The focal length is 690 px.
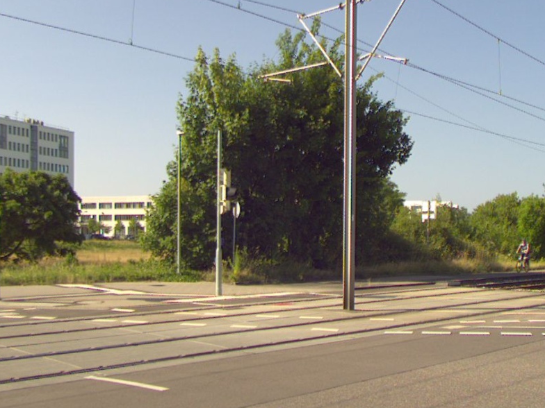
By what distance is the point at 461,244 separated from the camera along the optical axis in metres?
40.1

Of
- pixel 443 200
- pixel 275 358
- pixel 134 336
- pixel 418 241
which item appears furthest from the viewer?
pixel 443 200

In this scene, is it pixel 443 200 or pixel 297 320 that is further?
pixel 443 200

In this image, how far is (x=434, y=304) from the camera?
1718 centimetres

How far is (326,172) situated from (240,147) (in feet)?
14.8

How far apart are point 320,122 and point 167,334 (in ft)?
55.1

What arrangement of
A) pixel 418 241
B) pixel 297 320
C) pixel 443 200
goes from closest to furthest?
pixel 297 320 → pixel 418 241 → pixel 443 200

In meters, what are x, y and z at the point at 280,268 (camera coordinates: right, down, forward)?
(0.33, 2.51, 27.88)

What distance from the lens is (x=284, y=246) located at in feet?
118

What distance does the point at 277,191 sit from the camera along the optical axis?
2890 cm

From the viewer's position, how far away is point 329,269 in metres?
29.8

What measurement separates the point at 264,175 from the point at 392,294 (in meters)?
10.3

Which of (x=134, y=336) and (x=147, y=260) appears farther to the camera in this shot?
(x=147, y=260)

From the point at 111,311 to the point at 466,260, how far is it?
2713 centimetres

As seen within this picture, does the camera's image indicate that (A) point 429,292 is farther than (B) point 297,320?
Yes

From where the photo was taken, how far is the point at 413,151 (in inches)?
1285

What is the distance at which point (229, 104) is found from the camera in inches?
1075

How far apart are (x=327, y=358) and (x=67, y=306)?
8.80m

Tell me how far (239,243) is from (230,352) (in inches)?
699

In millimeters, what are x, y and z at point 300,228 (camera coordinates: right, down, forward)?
(1216, 1047, 30240)

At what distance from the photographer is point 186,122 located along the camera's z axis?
2788 centimetres

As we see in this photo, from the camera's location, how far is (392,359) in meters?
9.06

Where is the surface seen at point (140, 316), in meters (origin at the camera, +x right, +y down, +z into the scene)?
(-2.77, 2.27, 14.28)
